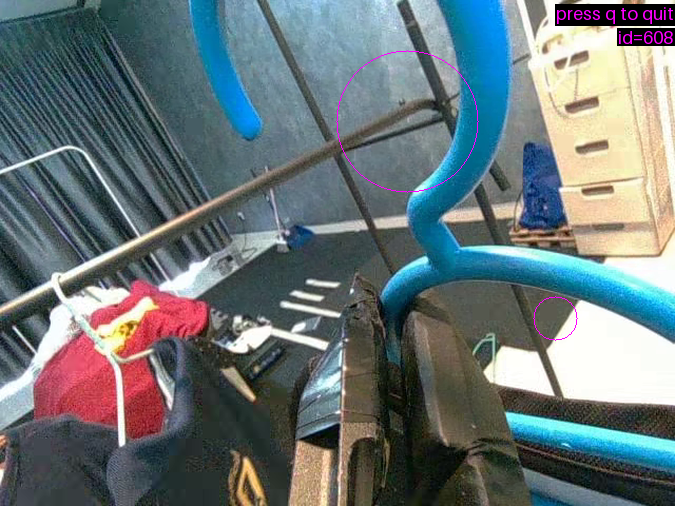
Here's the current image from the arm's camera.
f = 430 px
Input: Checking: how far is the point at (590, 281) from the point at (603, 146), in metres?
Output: 1.403 metres
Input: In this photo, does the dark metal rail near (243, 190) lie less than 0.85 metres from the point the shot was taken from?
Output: Yep
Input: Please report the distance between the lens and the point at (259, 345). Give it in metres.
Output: 1.666 metres
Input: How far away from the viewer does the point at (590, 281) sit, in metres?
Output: 0.068 metres
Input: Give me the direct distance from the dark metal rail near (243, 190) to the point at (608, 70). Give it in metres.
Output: 1.128 metres
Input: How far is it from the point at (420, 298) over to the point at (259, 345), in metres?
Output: 1.656 metres
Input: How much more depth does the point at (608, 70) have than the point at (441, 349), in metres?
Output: 1.065 metres
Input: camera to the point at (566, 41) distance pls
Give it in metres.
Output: 1.202 metres
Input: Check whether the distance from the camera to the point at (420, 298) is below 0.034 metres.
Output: Nope
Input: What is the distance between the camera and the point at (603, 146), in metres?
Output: 1.233 metres
